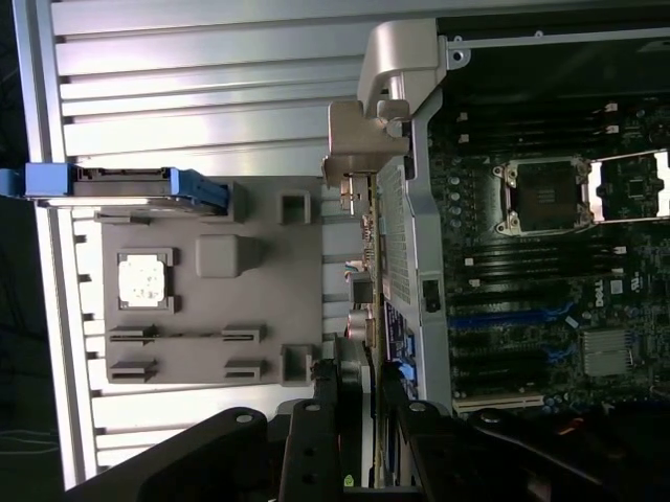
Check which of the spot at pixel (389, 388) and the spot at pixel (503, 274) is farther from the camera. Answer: The spot at pixel (503, 274) is further.
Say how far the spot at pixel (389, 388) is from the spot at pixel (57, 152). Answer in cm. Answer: roughly 43.5 cm
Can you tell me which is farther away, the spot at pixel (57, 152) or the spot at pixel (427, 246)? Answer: The spot at pixel (57, 152) lies farther out.
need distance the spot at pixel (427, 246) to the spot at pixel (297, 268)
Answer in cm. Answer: Somewhere around 18.9 cm.
